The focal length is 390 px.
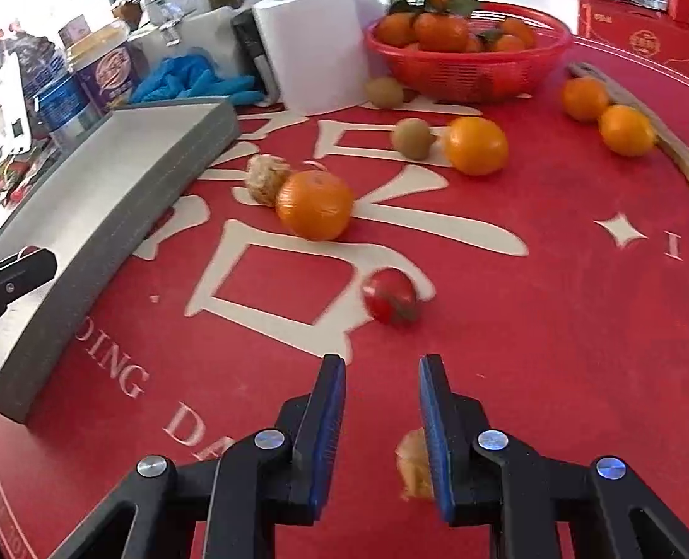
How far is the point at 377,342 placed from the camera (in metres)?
0.162

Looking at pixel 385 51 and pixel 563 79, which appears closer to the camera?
pixel 385 51

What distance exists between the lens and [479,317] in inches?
6.17

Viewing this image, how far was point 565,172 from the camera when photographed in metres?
0.197

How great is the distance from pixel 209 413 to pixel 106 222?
144 mm

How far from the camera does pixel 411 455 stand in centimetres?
11.9

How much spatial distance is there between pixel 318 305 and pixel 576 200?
0.149 meters

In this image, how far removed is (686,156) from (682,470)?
0.653 feet

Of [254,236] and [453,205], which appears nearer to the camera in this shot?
[453,205]

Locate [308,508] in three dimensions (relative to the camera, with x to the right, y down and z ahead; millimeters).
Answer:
(-8, 44, 66)

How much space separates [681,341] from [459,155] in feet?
0.485

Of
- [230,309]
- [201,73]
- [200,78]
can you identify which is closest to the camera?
[230,309]

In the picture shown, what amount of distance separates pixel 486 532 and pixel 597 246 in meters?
0.141

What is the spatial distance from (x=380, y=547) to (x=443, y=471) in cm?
6.8

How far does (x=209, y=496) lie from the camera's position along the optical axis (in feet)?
0.224

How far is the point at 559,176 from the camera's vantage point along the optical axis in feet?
0.642

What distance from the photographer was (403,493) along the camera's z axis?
122 millimetres

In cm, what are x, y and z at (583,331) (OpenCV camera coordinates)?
(9.9, 2.3, 14.0)

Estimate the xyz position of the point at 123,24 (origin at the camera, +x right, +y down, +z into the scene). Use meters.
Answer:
(-0.263, -0.286, 0.323)

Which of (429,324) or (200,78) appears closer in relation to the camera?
(429,324)

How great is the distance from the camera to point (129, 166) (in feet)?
1.066

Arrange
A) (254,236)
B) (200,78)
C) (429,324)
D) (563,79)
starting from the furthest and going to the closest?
(200,78) > (563,79) > (254,236) > (429,324)

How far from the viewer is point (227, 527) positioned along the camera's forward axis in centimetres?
5.5
